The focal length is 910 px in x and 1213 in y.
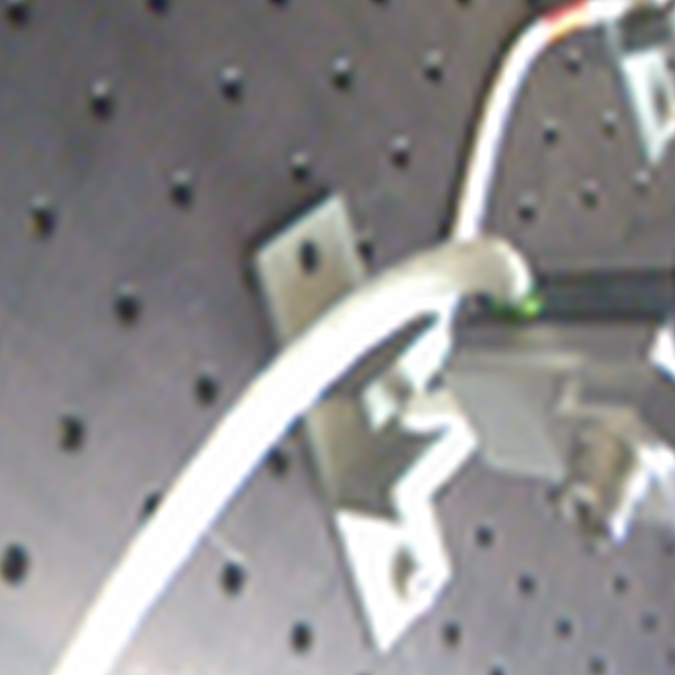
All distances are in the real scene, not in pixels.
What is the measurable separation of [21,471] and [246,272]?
6.6 cm

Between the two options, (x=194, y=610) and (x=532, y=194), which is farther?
(x=532, y=194)

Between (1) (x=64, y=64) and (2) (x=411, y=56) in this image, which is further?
(2) (x=411, y=56)

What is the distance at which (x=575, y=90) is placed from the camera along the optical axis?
0.302 meters

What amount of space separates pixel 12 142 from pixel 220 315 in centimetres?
5.8

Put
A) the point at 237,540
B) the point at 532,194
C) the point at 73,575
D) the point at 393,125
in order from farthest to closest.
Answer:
the point at 532,194
the point at 393,125
the point at 237,540
the point at 73,575

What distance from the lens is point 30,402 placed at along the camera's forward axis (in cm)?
18.3

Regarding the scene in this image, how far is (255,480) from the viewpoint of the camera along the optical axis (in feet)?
0.713

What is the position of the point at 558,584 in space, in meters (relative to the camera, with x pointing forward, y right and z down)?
(0.291, 0.073, 0.061)

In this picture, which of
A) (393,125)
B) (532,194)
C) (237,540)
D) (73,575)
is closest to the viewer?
(73,575)

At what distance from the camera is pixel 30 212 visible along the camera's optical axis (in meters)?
0.184

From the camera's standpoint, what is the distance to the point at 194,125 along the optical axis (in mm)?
209

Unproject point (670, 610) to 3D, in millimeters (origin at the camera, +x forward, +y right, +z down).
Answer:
(336, 131, 80)

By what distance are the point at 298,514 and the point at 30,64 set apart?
0.104 metres

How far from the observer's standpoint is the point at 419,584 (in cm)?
24.3

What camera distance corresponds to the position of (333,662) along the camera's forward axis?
0.231m

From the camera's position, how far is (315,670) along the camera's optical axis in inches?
8.96

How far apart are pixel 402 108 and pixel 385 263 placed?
0.034m

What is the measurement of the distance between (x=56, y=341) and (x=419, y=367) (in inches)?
3.31

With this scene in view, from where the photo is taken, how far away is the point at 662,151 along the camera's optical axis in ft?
1.096

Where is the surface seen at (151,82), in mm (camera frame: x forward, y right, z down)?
(202, -42, -44)

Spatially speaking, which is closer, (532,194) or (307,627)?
(307,627)
